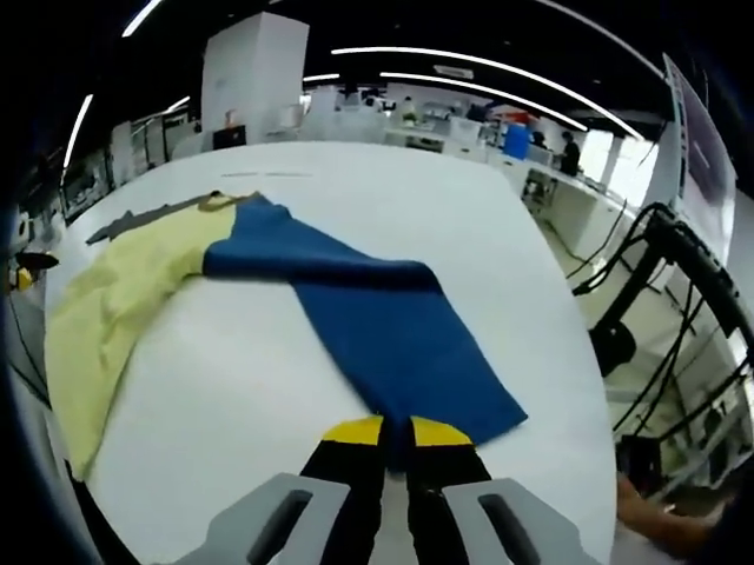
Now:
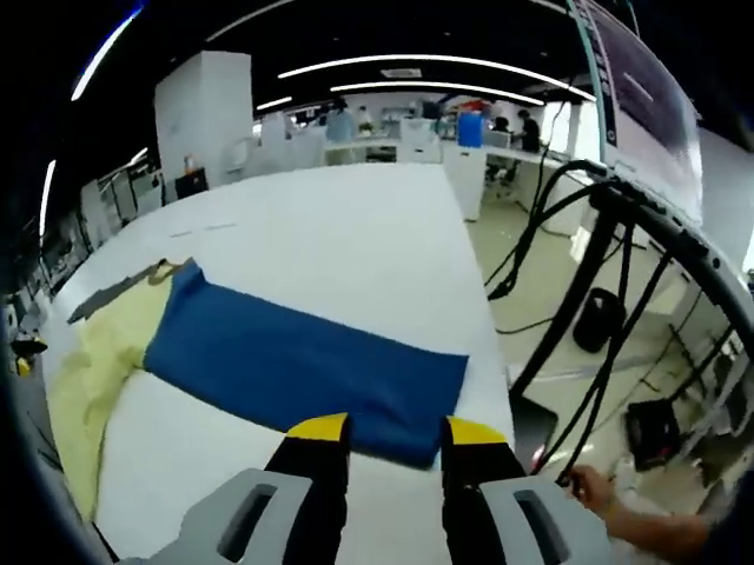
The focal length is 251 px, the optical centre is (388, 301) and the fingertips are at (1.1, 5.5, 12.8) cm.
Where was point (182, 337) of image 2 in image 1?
[253, 259]
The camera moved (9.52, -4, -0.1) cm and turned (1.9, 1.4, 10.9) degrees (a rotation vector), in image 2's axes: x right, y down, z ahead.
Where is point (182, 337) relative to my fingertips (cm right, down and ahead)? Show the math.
Same point in image 1: (253, 259)
Lens distortion: too large to triangulate
Depth ≈ 19.5 cm
Right of the camera ≈ -21.7 cm
Down from the camera ≈ 3.7 cm
Offset = (right, down, depth) − fingertips = (-21.7, 3.7, 19.5) − (1.1, 5.5, 12.8) = (-22.8, -1.8, 6.7) cm
Would the fingertips close on that exact spot? no
